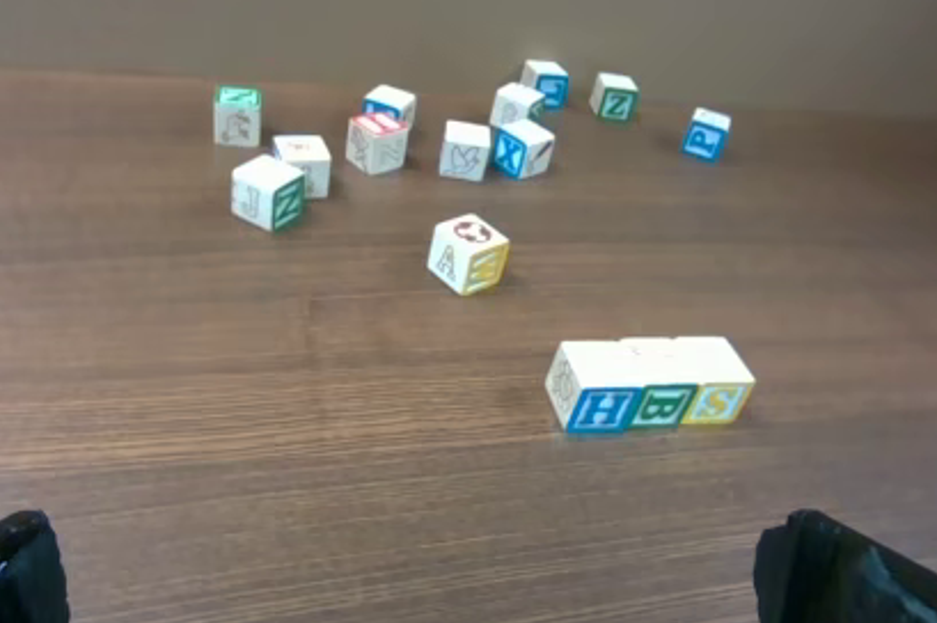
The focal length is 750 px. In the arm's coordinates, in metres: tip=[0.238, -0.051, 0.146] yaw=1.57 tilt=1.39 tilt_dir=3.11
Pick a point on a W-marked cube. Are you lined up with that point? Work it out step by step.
W-marked cube: pixel (234, 101)
Where the gripper would land if lowered straight down: below the image
Error right in the image ≈ -0.105 m
Error up in the image ≈ 0.410 m
Image right, in the arm's axes = (cos(yaw), sin(yaw)) = (cos(1.57), sin(1.57)) = (0.001, 1.000)
Image up, in the arm's axes = (-sin(yaw), cos(yaw)) = (-1.000, 0.001)
Move = error right × image right + error up × image up = -0.105 × (0.001, 1.000) + 0.410 × (-1.000, 0.001) = (-0.410, -0.105) m
Goal = tip + move = (0.238, -0.051) + (-0.410, -0.105) = (-0.172, -0.156) m
Distance to move = √((-0.410)² + (-0.105)²) = 0.423 m
Lined up (within 0.02 m)? 0.423 ≥ 0.02, so no
